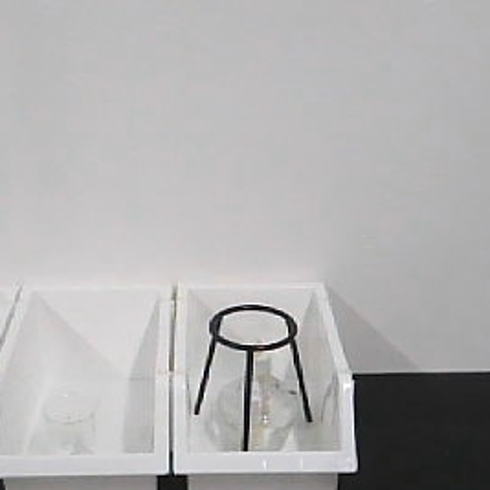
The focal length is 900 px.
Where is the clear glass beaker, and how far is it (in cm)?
(68, 413), 90.2 cm
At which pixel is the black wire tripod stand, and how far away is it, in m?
(250, 329), 0.945 m
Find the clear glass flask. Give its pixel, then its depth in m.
(276, 412), 0.874 m
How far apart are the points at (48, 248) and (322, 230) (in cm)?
27.8
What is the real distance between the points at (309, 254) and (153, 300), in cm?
16.7
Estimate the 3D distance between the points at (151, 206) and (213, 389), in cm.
20.3
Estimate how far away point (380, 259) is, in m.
0.933
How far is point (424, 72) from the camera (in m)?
0.858
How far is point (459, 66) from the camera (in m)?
0.857
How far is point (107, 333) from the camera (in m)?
0.945
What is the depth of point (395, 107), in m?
0.870
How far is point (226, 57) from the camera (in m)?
0.846
